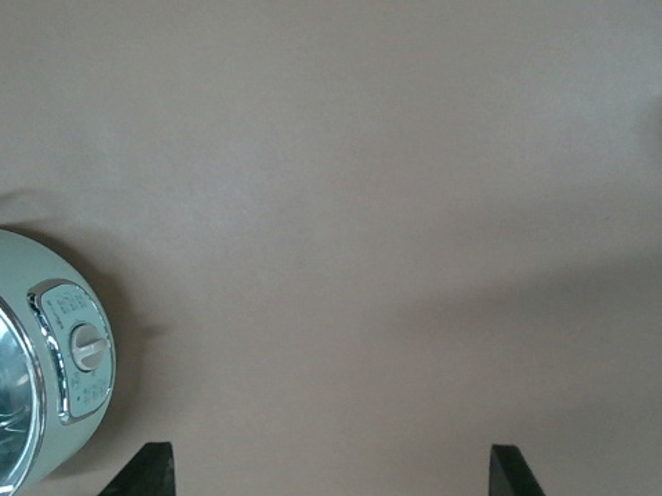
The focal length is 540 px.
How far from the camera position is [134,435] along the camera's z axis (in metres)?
0.557

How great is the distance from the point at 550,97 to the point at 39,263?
49.0 centimetres

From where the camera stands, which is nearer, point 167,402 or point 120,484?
point 120,484

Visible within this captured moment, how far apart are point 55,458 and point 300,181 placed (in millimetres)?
325

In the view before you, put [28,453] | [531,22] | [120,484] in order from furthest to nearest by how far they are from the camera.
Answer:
[531,22], [28,453], [120,484]

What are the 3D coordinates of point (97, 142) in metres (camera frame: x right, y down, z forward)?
(-0.225, -0.101, 0.535)

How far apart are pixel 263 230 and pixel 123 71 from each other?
199 mm

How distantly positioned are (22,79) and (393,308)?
419mm

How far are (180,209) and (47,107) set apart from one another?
0.158m

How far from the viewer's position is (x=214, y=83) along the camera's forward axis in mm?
523

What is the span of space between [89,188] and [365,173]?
0.270 meters

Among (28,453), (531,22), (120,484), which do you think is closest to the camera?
(120,484)

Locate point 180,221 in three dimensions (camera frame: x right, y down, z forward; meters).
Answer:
(-0.146, -0.025, 0.535)

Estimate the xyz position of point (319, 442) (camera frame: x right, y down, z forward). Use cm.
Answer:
(-1.1, 20.1, 54.4)

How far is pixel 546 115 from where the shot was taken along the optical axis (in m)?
0.504

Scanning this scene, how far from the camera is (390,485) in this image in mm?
543

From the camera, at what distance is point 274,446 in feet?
1.796

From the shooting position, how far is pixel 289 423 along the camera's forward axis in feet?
1.786

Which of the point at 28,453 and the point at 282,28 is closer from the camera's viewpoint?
the point at 28,453

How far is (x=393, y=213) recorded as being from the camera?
0.521 m

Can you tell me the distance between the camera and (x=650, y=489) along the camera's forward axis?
0.525m

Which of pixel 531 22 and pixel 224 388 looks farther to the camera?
pixel 224 388

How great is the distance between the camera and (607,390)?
52.0 centimetres
